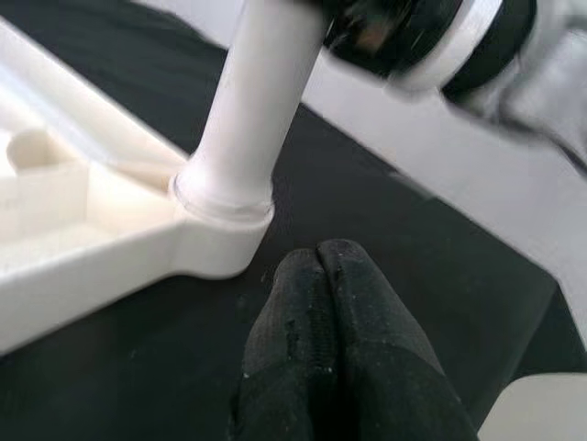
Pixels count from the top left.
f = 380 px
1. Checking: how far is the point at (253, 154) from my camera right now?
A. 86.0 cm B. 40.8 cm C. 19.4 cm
C
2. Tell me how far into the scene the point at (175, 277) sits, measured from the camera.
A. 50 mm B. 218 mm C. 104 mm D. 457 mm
B
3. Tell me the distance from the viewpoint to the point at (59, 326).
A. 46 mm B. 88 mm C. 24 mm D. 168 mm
D
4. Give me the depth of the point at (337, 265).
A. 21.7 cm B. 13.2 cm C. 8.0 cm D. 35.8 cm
C
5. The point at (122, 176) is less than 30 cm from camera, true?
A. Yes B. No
A
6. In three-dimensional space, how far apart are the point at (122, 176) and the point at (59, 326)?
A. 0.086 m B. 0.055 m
A
